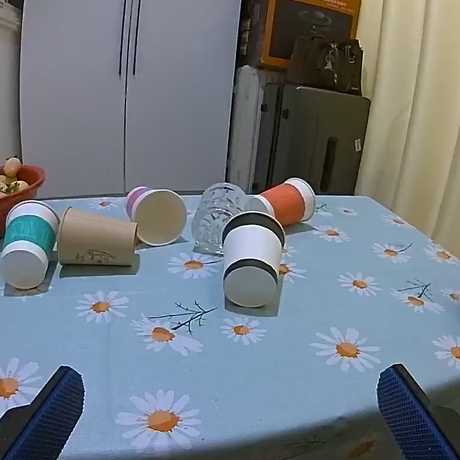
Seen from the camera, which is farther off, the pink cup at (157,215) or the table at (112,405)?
The pink cup is deeper.
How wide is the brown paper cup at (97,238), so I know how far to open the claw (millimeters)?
roughly 59 mm
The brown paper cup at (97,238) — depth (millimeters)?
It's 392 mm away.
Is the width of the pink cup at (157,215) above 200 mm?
Nope.
